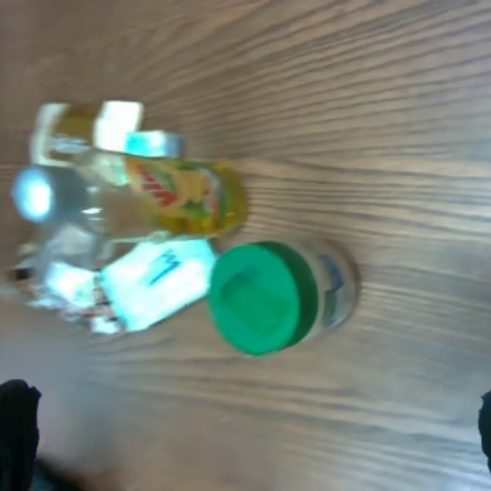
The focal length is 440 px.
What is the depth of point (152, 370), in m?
0.43
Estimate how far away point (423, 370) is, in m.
0.29
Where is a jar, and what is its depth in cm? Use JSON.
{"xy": [284, 288], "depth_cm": 24.4}
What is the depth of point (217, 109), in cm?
36.8
